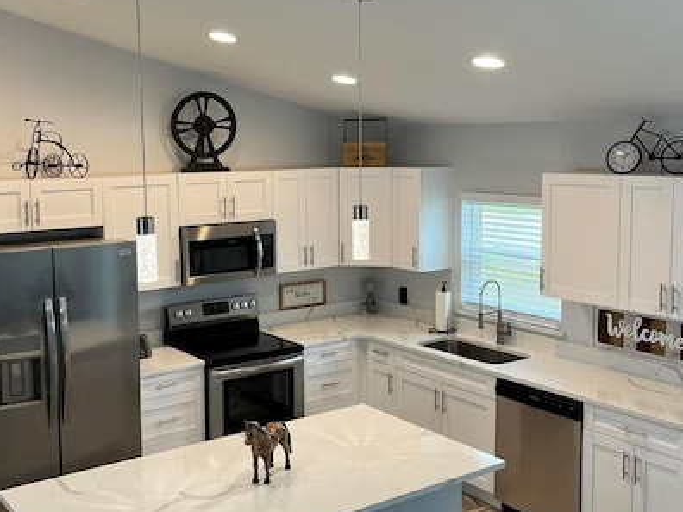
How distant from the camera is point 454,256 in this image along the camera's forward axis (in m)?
6.05

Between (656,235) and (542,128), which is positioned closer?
(656,235)

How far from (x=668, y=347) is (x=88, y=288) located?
3.28 m

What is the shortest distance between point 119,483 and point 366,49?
2.52 meters

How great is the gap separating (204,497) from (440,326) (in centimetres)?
310

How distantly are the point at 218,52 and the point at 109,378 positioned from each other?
2072 millimetres

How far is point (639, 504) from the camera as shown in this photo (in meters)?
4.44

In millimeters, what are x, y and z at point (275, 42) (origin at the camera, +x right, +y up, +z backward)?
(-370, 1191, -4499)

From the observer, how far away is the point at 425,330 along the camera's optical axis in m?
6.12

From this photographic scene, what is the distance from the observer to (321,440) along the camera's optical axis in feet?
12.3

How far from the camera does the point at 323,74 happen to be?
5.08 metres

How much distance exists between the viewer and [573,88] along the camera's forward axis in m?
4.42

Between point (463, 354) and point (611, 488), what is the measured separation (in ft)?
4.66

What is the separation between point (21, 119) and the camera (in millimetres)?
4927

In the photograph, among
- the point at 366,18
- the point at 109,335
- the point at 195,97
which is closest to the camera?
the point at 366,18

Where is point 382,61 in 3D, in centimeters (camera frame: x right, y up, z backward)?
(22, 109, -457)

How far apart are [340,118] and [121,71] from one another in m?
1.84

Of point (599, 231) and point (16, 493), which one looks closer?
point (16, 493)

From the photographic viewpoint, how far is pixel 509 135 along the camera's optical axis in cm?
555

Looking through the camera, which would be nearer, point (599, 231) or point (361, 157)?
point (599, 231)

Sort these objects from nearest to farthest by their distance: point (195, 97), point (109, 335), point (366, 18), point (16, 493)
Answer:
point (16, 493) → point (366, 18) → point (109, 335) → point (195, 97)

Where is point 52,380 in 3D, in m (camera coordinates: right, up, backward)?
(-1.58, -0.68, -4.39)

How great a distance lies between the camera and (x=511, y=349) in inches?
221
